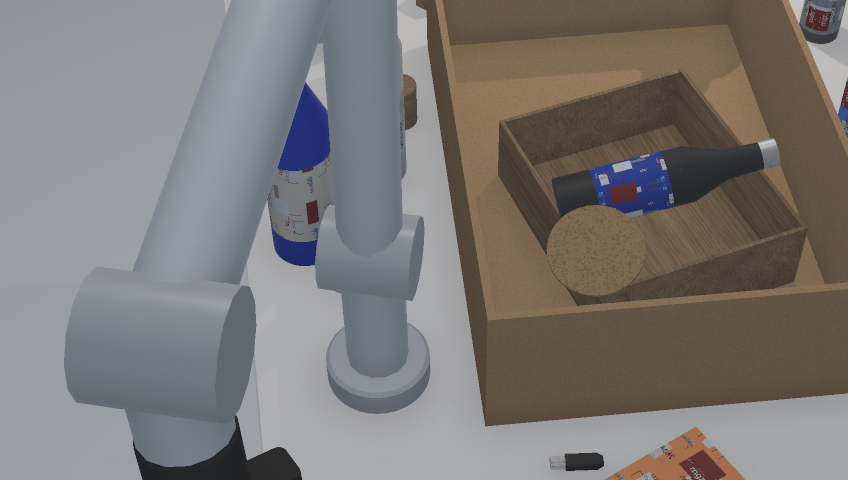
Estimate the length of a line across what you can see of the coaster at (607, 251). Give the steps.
Actual size ~ 9.7 cm
Endpoints: (547, 251), (644, 251)
Size in pixels = 644 - 547 = 97 px
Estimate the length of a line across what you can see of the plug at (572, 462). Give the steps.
Actual size ~ 5.2 cm
Endpoints: (550, 462), (603, 462)
Size in pixels = 603 - 550 = 53 px
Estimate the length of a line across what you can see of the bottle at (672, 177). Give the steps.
Actual size ~ 23.4 cm
Endpoints: (557, 206), (778, 151)
Size in pixels = sqrt((778 - 557)**2 + (206 - 151)**2) = 228 px
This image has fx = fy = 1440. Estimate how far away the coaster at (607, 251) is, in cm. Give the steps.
Distance from the camera = focal length * actual size / size in pixels = 1440 * 9.7 / 97 = 144.0 cm
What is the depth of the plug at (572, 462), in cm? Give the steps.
Distance from the camera = focal length * actual size / size in pixels = 1440 * 5.2 / 53 = 141.3 cm
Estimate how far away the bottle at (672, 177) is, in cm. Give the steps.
Distance from the camera = focal length * actual size / size in pixels = 1440 * 23.4 / 228 = 147.8 cm
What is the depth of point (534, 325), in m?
1.346
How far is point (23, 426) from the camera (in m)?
2.464
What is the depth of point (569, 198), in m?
1.473
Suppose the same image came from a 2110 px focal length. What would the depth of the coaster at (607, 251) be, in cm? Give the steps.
Distance from the camera = focal length * actual size / size in pixels = 2110 * 9.7 / 97 = 211.0 cm
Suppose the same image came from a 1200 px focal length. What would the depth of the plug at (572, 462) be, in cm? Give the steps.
Distance from the camera = focal length * actual size / size in pixels = 1200 * 5.2 / 53 = 117.7 cm
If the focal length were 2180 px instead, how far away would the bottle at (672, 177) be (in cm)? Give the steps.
Distance from the camera = focal length * actual size / size in pixels = 2180 * 23.4 / 228 = 223.7 cm
